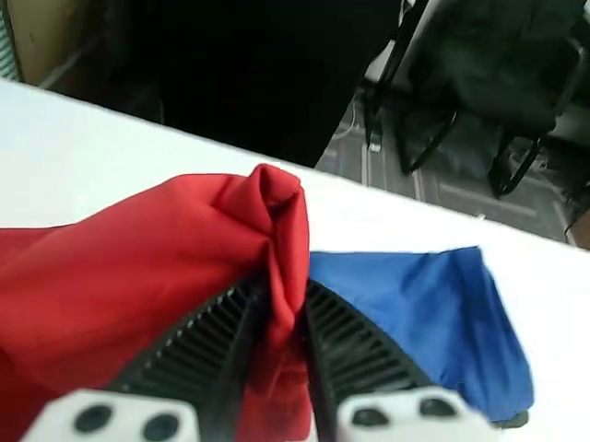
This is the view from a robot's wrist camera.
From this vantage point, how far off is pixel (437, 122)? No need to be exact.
Maybe 202 centimeters.
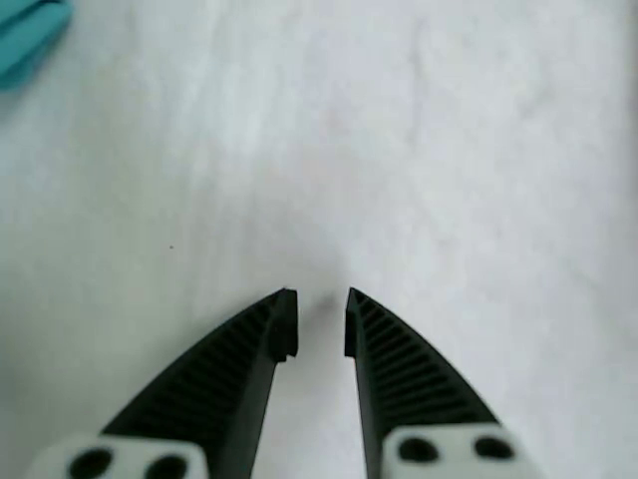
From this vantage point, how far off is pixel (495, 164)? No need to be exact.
Maybe 13 centimeters.
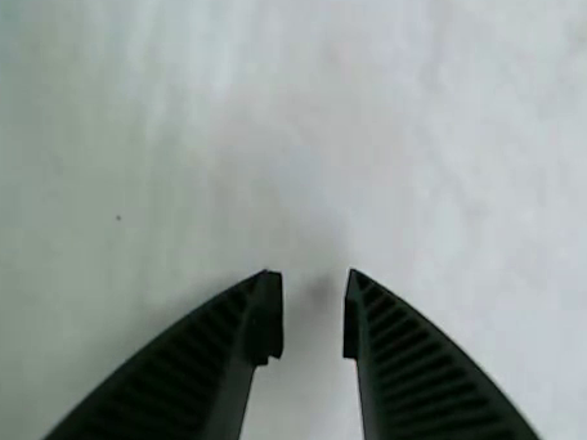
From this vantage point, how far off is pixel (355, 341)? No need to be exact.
Maybe 11 centimeters.
